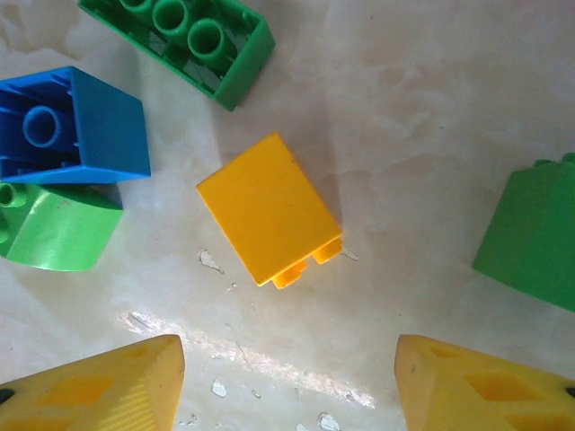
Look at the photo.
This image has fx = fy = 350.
Q: So how far away from us is the long green brick @ (193, 40) in this picture? A rough figure will do.
A: 0.12 m
Q: Which one is more distant from the lens: the edge green brick @ (530, 238) or pixel (244, 375)?
A: Pixel (244, 375)
Q: Between pixel (514, 121) and pixel (157, 187), which is further from where the shot was taken?
A: Pixel (157, 187)
Q: Please verify whether the lens is less than 0.07 m from pixel (35, 284).
A: No
Q: Estimate the camera's range to pixel (561, 200). A rough figure will do.
A: 0.10 m
Q: Of pixel (23, 268) and pixel (101, 136), which has the smaller depth?
A: Pixel (101, 136)
Q: Estimate the true distance between the edge green brick @ (530, 238) and the long green brick @ (193, 40). A rough figure will do.
A: 0.12 m
